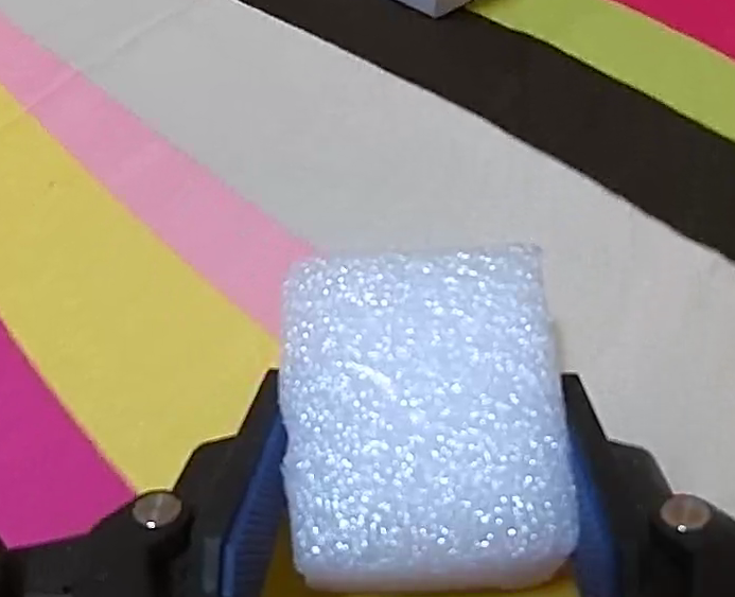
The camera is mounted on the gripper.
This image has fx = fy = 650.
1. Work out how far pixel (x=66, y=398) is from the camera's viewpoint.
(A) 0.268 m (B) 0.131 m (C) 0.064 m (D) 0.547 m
B
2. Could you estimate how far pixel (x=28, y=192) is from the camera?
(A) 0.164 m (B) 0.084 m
A
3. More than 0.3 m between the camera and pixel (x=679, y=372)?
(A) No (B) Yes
A
